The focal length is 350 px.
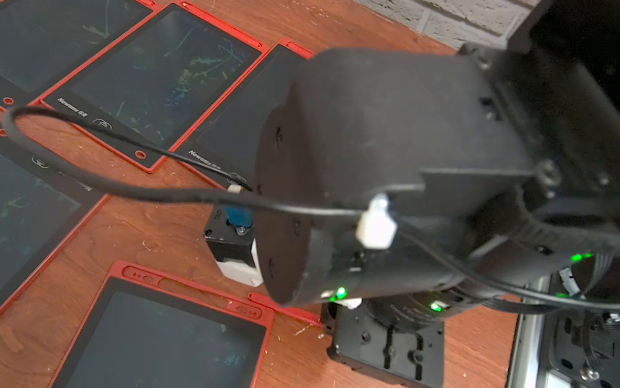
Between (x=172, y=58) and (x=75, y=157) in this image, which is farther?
(x=172, y=58)

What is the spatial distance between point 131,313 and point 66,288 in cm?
5.7

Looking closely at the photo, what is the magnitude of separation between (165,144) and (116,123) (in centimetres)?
5.5

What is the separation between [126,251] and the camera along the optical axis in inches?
11.54

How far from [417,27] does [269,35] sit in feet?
0.739

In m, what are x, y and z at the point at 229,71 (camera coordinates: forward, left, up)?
(0.418, 0.095, 0.131)

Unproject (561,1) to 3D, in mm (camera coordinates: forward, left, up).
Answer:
(118, -77, 55)

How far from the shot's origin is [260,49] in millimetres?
446

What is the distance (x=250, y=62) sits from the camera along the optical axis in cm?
43.1

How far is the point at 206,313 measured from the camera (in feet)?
0.911

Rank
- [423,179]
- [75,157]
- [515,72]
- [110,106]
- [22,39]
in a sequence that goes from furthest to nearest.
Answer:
[22,39], [110,106], [75,157], [515,72], [423,179]

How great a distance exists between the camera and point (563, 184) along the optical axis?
3.68 inches

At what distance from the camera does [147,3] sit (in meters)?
0.453

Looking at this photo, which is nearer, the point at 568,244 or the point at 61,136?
the point at 568,244

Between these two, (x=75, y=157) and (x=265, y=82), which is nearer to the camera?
(x=75, y=157)

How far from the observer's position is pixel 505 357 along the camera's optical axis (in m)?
0.305

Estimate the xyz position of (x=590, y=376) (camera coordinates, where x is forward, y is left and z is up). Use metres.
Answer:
(0.291, -0.233, -0.143)

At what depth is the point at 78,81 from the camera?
37.3cm

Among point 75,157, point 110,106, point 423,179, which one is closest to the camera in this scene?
point 423,179

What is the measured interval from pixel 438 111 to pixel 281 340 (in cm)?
23.5

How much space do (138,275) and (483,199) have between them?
27.4 centimetres

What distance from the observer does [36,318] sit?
0.256 meters

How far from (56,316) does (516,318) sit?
39.4 cm
